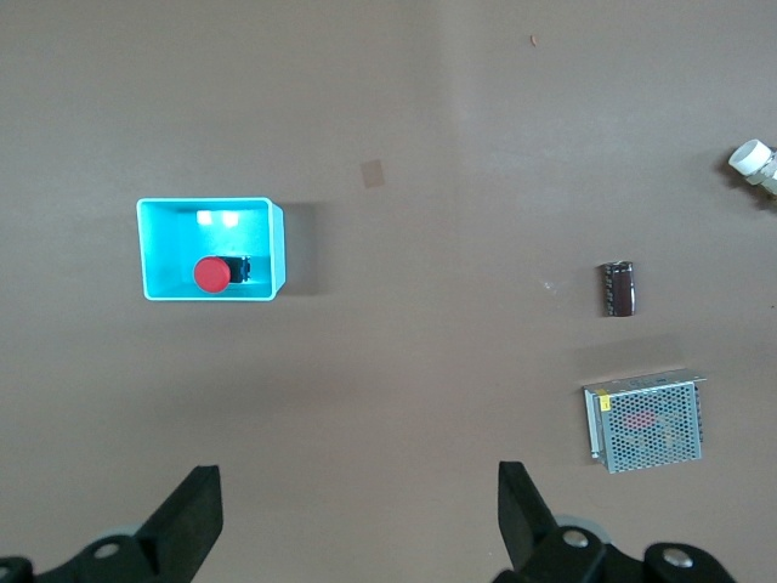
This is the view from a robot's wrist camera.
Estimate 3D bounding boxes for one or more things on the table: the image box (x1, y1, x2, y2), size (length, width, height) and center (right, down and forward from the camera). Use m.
- black cylindrical capacitor: [602, 261, 635, 317], [0.059, 0.029, 0.027], [0.265, -0.004, 0.541] m
- metal power supply: [583, 369, 705, 474], [0.127, 0.105, 0.039], [0.303, 0.152, 0.556] m

